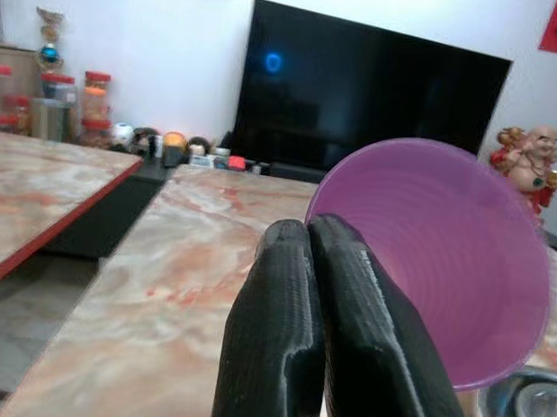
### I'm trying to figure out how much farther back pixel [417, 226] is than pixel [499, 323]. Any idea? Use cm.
2.9

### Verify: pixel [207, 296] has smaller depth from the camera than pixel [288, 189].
Yes

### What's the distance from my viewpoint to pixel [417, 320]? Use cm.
6.2

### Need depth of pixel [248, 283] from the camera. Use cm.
7.2

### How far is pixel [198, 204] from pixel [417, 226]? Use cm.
55.0

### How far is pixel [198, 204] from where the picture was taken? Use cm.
66.0

